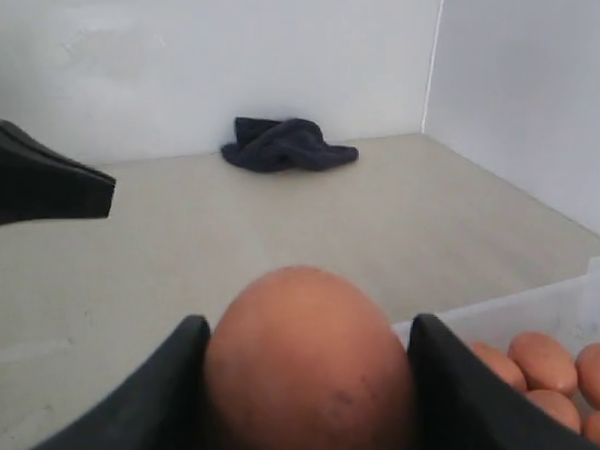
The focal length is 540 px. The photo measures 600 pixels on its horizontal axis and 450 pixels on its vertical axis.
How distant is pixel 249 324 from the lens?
9.5 centimetres

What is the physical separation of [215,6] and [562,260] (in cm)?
56.2

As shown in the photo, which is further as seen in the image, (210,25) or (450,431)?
(210,25)

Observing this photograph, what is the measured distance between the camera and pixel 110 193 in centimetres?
33.8

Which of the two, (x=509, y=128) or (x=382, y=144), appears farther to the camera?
(x=382, y=144)

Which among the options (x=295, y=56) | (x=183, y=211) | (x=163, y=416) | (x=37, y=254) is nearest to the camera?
(x=163, y=416)

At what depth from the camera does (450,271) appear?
577mm

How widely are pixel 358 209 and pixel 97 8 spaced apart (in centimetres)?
43.0

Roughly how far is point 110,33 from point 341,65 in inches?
13.83

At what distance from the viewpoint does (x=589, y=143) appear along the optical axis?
64.7 cm

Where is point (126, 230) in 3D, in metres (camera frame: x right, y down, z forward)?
(-0.206, 0.006, 0.652)

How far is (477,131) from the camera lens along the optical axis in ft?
2.773

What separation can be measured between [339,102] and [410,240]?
35.8 cm

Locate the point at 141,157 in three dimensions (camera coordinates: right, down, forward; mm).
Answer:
(-241, -103, 833)

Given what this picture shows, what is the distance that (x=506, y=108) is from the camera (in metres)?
0.772

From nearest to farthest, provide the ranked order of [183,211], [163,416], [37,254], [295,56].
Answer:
1. [163,416]
2. [37,254]
3. [183,211]
4. [295,56]

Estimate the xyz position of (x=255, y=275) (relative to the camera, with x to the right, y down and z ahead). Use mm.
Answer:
(-46, 53, 568)

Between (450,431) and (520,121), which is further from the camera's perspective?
(520,121)

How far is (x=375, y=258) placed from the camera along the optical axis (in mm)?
599

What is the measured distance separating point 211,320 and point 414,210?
0.325m

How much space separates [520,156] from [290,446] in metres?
0.760

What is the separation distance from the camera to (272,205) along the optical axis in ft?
2.345

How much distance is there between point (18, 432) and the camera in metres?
0.393
